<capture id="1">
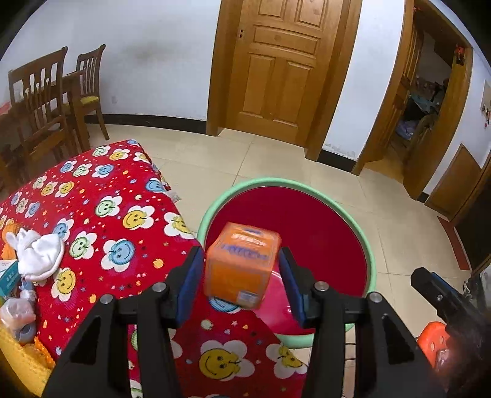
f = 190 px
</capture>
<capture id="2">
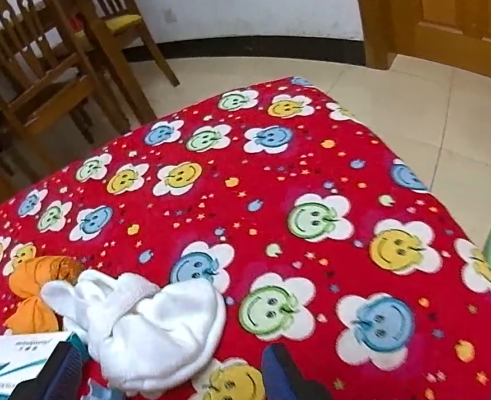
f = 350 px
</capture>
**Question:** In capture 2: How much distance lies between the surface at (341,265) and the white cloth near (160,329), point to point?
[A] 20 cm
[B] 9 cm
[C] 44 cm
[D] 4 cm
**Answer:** B

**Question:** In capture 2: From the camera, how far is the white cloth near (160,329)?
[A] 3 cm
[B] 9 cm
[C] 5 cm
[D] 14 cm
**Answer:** D

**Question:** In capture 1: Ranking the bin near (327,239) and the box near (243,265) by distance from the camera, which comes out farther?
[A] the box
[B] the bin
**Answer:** B

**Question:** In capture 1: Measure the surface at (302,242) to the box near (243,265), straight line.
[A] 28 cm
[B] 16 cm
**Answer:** A

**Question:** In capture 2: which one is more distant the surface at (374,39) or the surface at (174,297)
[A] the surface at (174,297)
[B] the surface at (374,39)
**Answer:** B

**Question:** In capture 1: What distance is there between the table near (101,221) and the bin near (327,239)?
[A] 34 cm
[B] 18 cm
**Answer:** A

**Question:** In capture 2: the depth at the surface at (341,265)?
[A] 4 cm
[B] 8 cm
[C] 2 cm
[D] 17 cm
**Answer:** D

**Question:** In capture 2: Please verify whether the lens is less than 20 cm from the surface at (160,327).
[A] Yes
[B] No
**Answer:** A

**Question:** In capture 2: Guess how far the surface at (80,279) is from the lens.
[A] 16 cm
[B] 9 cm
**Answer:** A

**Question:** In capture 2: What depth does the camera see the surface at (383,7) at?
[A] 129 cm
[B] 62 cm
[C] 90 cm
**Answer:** A

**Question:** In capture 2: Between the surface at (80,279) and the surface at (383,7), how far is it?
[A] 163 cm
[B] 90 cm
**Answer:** A

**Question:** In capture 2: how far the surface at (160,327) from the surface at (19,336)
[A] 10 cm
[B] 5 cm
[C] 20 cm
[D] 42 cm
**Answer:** A

